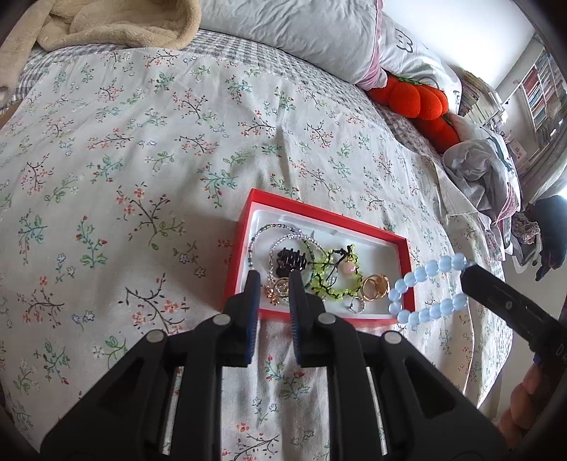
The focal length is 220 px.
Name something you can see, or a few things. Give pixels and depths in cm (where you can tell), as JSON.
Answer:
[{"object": "blue bead bracelet", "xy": [423, 290]}, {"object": "red box", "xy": [404, 244], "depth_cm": 21.0}, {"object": "floral sheet", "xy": [141, 159], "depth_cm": 20.0}, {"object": "green bracelet", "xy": [337, 277]}]

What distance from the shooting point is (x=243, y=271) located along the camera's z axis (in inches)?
5.97

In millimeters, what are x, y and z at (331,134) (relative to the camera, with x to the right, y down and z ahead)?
(104, -160, 362)

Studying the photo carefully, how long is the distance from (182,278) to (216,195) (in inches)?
3.53

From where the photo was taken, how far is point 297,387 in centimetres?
15.5

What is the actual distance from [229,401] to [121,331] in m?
0.103

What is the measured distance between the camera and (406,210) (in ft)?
1.166

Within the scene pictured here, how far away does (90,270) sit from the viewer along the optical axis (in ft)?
0.433

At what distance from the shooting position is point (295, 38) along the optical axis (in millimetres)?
437

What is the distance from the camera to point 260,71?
316 mm

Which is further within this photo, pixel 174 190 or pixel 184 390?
pixel 174 190

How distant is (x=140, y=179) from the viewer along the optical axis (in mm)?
189

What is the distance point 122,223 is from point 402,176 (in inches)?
19.82

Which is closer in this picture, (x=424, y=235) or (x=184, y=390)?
(x=184, y=390)

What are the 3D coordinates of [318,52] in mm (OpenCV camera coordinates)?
(125, -484, 469)

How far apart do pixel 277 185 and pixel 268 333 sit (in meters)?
0.159

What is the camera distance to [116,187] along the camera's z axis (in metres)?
0.174

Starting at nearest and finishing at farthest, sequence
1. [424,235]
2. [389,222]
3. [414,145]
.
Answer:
[389,222], [424,235], [414,145]
